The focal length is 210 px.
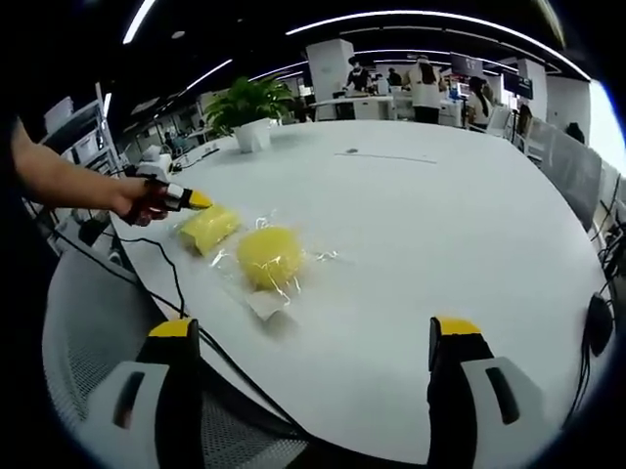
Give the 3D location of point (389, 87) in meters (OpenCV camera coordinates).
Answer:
(1.923, -3.648, 4.092)

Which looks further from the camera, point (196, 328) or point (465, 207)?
point (465, 207)

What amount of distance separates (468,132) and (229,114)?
1054 millimetres

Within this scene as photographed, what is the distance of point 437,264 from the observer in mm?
217

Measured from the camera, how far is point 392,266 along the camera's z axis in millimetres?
231

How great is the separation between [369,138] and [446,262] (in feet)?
1.934

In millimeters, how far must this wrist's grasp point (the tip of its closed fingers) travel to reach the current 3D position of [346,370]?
74

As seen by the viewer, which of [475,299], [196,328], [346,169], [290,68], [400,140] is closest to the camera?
[196,328]

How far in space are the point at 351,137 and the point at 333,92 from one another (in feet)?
16.902

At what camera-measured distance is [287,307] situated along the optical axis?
8.38 inches

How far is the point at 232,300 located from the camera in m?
0.230

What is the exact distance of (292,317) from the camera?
0.665 feet

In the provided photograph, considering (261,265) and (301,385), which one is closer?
(301,385)

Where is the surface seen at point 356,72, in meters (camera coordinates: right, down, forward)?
(0.841, -3.156, 3.190)

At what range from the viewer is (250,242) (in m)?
0.250

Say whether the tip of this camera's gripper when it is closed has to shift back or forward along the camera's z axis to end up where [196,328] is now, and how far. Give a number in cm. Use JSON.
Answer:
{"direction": "back", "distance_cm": 3.8}

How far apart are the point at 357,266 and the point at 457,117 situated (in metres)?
3.232

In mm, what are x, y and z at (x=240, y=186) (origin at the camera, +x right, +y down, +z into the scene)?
(-198, -117, 516)

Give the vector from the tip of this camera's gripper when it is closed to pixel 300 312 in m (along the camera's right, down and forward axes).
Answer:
(-0.026, 0.032, 0.078)

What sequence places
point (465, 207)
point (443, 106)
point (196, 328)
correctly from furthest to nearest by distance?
1. point (443, 106)
2. point (465, 207)
3. point (196, 328)

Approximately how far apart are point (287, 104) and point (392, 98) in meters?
2.658

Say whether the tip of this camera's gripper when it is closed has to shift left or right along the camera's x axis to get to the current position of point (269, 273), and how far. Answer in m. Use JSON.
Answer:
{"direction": "left", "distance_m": 0.061}

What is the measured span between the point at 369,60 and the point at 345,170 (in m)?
6.552

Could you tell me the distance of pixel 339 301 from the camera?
8.22 inches

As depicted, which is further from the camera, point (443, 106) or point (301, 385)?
point (443, 106)

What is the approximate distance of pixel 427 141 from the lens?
58.8cm

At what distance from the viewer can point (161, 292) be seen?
254mm
